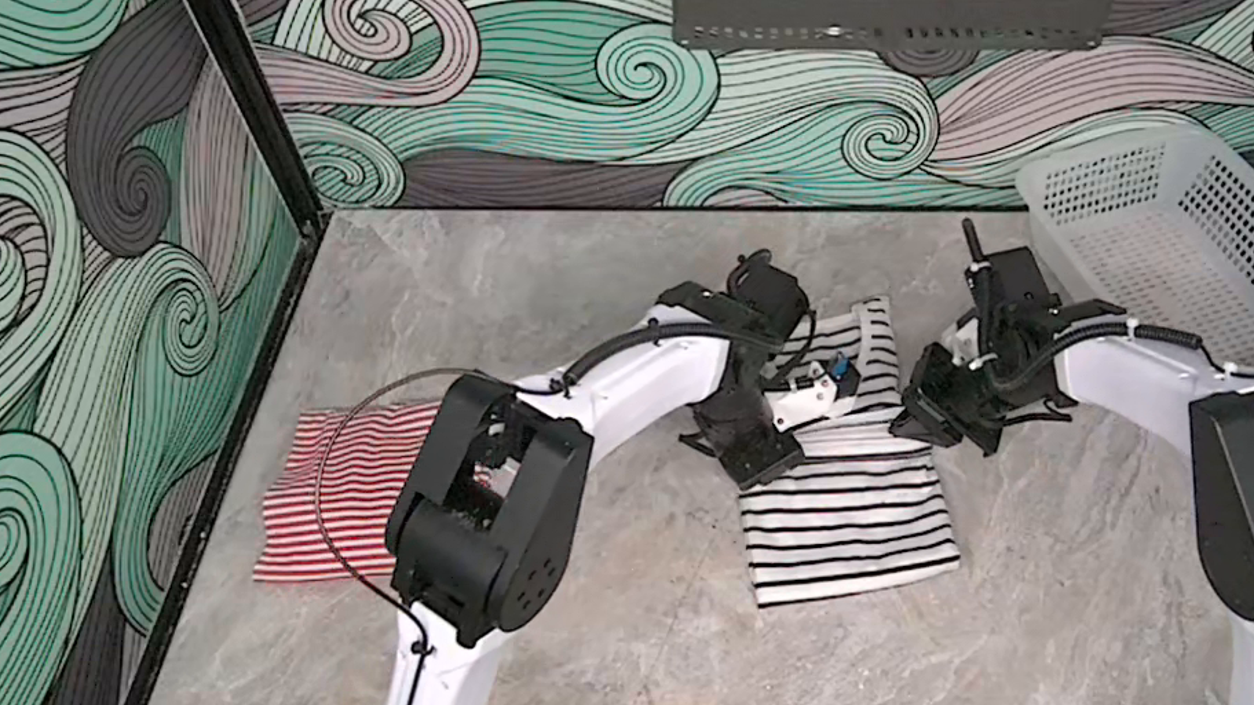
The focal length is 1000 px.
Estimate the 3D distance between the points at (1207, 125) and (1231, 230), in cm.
13.1
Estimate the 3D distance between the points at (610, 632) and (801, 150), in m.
0.605
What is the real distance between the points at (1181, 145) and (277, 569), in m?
1.072
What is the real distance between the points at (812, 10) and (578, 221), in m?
0.455
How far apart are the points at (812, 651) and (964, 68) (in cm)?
65.1
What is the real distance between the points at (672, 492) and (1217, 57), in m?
0.765
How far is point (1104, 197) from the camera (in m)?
1.193
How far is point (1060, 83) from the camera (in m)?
1.140
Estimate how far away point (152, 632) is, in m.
0.947
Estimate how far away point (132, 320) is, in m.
0.927
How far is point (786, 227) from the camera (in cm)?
123.0
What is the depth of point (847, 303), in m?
1.134
